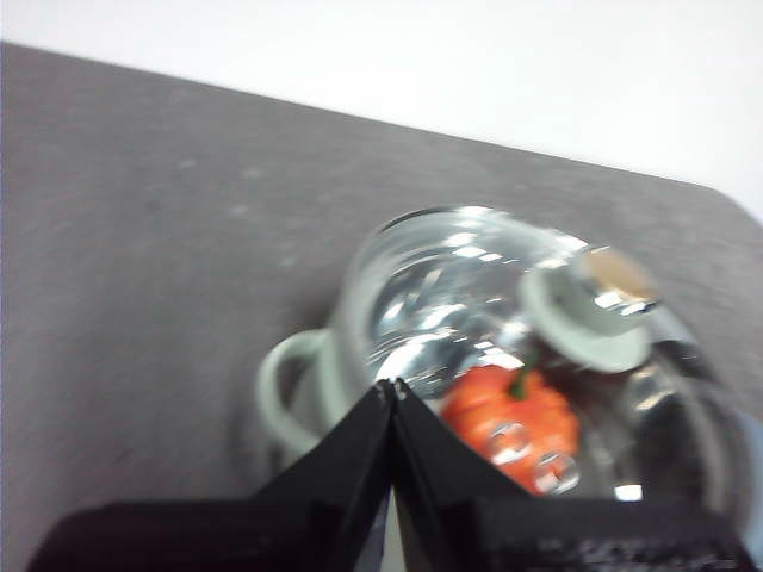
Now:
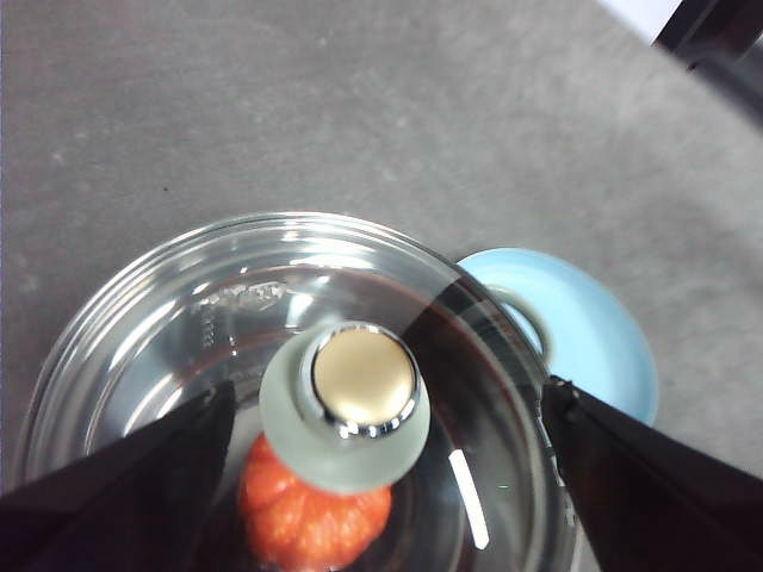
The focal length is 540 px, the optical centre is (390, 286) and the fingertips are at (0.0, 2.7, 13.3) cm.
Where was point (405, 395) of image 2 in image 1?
[652, 293]
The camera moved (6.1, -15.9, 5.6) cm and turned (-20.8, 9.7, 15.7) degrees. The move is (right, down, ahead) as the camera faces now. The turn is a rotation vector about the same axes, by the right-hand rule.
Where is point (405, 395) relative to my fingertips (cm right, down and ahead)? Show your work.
Match in image 1: (652, 293)
Lens distortion: small
Without the rotation = (652, 293) rotated by (20.8, -9.7, -15.7) degrees = (529, 35)
Disparity in y = 35 - 395 = -360 px
Pixels from centre = 35 - 286 = -251 px
Depth = (focal length * move down - pixels from centre * move ahead) / disparity = (540 * (-15.9) - (-251) * 5.6) / (-360) = (-8586 - (-1405.6)) / (-360) = -7180.4 / (-360) = 19.9 cm
Right of the camera = (x - centre x) * depth / focal length = (405 - 390) * 19.9 / 540 = 0.6 cm
Down from the camera = (y - centre y) * depth / focal length = (395 - 286) * 19.9 / 540 = 4.0 cm
From the fingertips = (right, down, depth) - fingertips = (0.6, 4.0, 19.9) - (0.0, 2.7, 13.3) = (0.6, 1.3, 6.6) cm
If I closed now, would that point be between the fingertips? no
